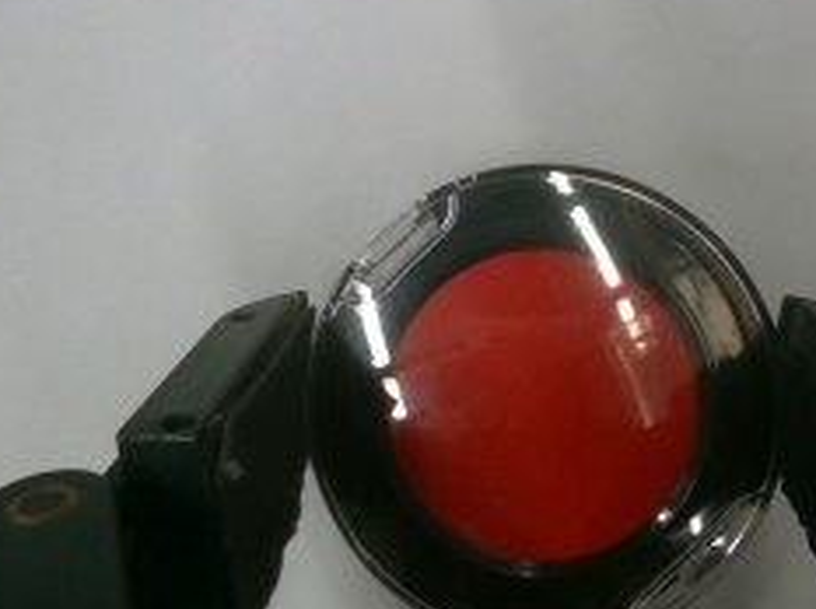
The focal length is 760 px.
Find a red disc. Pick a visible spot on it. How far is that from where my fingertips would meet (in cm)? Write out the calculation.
Where the fingertips would meet: pixel (524, 368), depth ≈ 11.2 cm
Red disc: pixel (544, 393), depth ≈ 8.5 cm
Forward = object depth − fingertip depth = 8.5 − 11.2 = -2.7 cm
Right of the fingertips ≈ 0.0 cm
Down from the fingertips ≈ 0.1 cm
Distance = √(forward² + right² + down²) = √((-2.7)² + 0.0² + 0.1²) = 2.7 cm
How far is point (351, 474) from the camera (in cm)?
9.0
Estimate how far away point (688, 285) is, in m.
0.09
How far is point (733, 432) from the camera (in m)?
0.09
